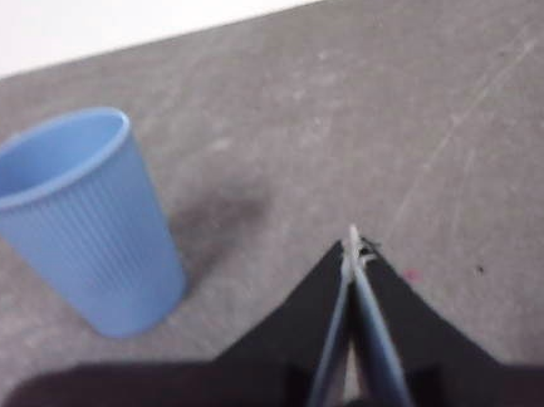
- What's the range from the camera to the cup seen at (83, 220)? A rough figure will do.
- Roughly 27 cm
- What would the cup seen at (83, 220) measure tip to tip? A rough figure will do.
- Roughly 12 cm
